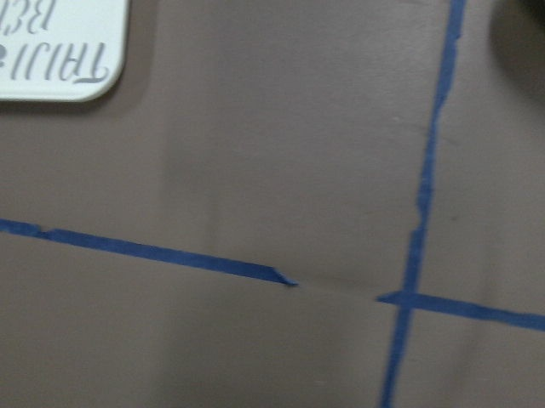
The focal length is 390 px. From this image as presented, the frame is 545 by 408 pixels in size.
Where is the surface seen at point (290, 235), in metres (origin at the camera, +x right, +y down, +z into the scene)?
(0.012, 0.022, 0.269)

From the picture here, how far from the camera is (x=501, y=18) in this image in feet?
0.852

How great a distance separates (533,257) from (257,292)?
0.180m

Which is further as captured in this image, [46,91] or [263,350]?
[46,91]

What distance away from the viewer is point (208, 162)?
27.8 cm

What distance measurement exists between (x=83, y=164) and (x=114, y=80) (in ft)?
0.216

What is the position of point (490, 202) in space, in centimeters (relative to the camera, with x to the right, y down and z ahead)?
(14.0, 0.0, 25.4)

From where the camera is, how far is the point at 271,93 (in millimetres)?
276

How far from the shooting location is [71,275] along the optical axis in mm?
287

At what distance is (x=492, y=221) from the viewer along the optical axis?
0.833 ft

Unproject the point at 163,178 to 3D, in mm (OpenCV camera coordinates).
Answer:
(-78, -18, 282)

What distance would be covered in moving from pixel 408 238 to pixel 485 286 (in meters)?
0.057

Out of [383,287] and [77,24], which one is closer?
[383,287]

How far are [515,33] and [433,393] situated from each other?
0.794 ft

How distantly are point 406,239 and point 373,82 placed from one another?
108 mm

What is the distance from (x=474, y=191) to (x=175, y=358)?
0.231 meters

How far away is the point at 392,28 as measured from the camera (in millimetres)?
268

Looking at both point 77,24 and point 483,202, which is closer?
point 483,202

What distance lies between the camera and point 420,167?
26.1 centimetres

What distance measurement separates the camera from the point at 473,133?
25.8 cm

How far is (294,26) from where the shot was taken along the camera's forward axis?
27.6cm
